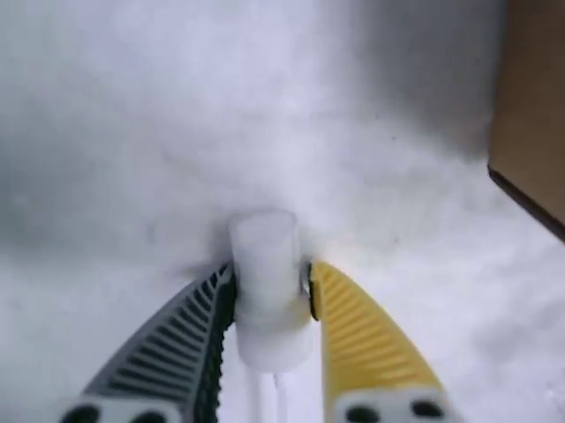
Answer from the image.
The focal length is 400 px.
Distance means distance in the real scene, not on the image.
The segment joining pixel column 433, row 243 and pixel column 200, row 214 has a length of 0.072 m.
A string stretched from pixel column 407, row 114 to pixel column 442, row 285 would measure 0.060 m.
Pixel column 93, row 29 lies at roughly 0.095 m from the camera.
